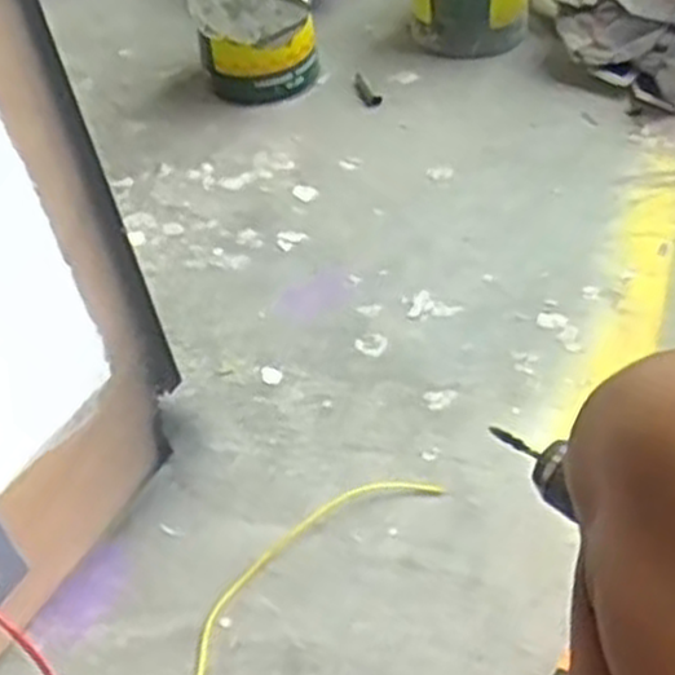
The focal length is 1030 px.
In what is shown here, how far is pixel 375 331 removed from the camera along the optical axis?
1.025m

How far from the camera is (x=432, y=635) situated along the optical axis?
2.612ft

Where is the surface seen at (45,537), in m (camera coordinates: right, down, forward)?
(-0.236, 0.162, 0.848)

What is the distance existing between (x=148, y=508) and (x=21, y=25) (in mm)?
414

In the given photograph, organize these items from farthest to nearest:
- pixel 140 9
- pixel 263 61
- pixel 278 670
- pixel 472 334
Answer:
1. pixel 140 9
2. pixel 263 61
3. pixel 472 334
4. pixel 278 670

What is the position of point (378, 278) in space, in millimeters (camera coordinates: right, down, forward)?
(43, -63, 1090)

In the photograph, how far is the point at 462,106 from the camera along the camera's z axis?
128.4cm

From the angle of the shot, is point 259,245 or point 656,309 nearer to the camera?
point 656,309

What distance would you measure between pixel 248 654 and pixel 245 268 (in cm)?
45.7

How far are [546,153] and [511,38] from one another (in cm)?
24.6

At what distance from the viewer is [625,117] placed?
1.293 metres

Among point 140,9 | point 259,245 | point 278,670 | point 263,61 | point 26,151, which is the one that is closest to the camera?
point 26,151

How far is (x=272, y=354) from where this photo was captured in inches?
39.76

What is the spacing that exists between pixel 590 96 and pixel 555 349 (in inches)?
18.57

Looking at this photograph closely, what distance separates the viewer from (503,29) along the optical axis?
139.7 centimetres

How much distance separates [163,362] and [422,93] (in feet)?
2.023

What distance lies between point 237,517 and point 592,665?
481mm

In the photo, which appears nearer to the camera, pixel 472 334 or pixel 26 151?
pixel 26 151

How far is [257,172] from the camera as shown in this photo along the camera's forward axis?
1238mm

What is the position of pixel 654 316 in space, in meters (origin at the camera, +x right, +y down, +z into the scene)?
(0.319, -0.021, 1.029)

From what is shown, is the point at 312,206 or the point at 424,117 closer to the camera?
the point at 312,206

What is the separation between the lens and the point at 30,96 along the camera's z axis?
70.0 centimetres

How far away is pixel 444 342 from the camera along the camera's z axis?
39.99 inches
